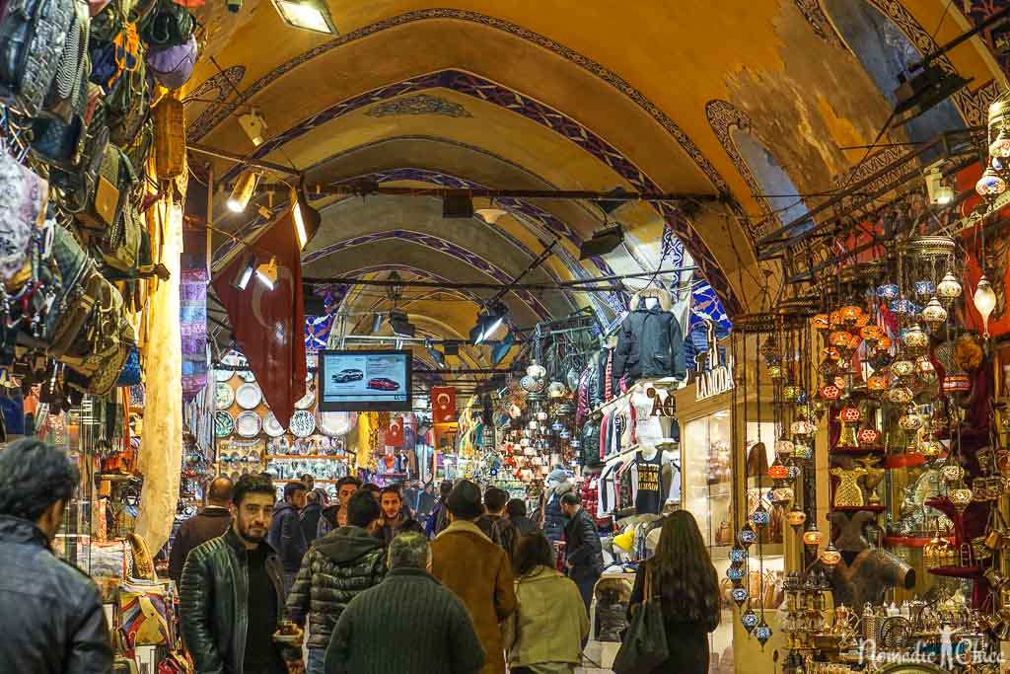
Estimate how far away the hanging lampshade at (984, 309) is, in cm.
716.0
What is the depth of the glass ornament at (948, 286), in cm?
711.7
